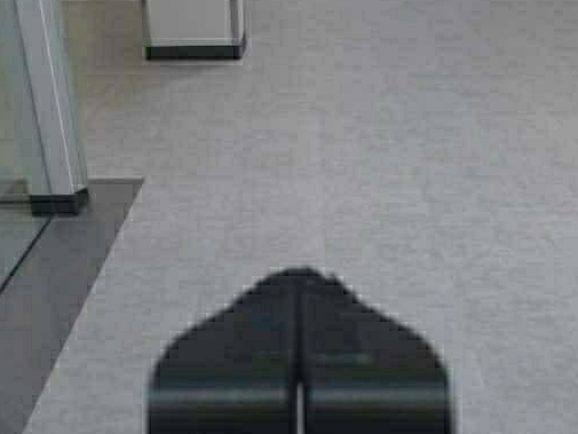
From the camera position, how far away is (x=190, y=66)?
430.7cm

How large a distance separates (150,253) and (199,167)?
694 millimetres

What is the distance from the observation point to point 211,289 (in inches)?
86.76

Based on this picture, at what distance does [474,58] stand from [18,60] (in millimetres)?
2779

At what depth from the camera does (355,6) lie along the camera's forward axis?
224.85 inches

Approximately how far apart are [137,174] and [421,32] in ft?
8.698

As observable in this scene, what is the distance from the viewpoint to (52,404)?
175.8 cm

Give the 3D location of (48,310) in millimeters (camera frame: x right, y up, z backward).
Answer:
(-672, -263, -2122)

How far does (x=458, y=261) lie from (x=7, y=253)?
138.5 cm

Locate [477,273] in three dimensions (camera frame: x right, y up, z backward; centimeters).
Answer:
(56.5, -16.7, -223.9)

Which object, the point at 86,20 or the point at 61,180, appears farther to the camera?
the point at 86,20

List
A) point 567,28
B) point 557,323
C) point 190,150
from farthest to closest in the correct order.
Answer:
point 567,28, point 190,150, point 557,323

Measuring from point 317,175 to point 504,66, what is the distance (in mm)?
1823

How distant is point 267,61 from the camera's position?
4371mm

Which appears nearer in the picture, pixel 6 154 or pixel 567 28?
pixel 6 154

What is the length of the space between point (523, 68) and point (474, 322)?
8.460ft

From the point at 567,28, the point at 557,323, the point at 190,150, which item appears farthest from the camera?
the point at 567,28

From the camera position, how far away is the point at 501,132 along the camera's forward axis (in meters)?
3.302

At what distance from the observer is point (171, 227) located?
2561 mm

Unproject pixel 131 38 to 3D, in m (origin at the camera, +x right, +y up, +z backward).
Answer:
(-1.009, 1.143, -4.941)

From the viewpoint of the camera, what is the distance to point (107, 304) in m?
2.144

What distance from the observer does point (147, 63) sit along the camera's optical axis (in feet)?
14.439

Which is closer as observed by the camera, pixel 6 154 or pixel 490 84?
pixel 6 154
